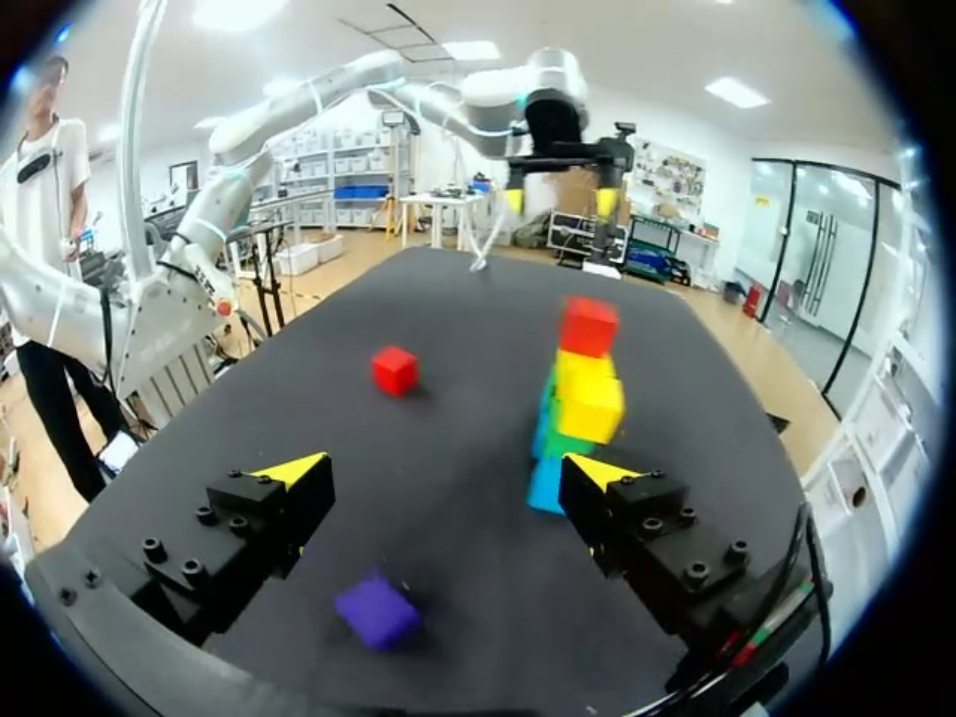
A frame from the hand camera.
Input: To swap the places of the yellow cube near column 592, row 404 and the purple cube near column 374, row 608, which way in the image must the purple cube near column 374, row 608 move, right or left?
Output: Right
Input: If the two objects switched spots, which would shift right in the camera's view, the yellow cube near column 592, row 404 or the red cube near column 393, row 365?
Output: The red cube
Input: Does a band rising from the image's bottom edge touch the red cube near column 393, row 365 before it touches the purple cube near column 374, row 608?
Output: No
